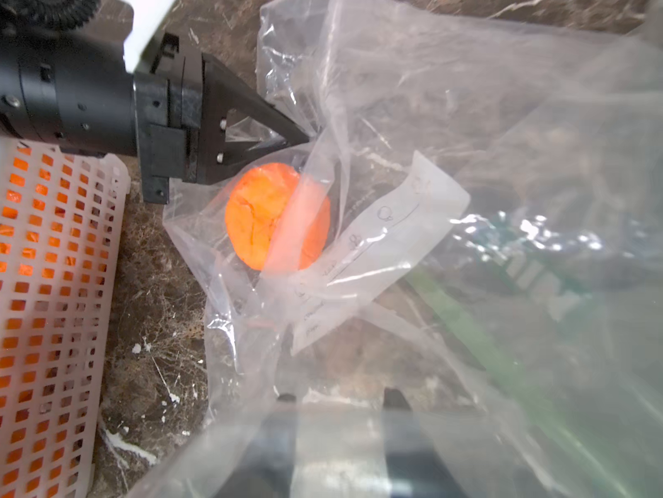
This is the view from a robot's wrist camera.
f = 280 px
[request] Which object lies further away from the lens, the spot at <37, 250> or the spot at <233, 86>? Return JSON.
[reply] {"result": "spot at <37, 250>"}
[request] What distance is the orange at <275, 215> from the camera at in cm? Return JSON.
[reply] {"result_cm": 16.5}
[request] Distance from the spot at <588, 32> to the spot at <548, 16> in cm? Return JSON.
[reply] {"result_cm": 2.7}
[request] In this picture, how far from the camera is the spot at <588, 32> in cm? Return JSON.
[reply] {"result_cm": 17.2}
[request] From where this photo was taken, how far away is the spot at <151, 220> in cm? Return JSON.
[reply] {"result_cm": 26.6}
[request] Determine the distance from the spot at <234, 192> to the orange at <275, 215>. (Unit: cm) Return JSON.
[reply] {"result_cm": 3.3}
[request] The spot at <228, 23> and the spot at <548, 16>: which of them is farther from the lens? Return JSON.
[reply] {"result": "spot at <228, 23>"}
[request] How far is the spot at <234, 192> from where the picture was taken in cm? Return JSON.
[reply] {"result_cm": 17.6}
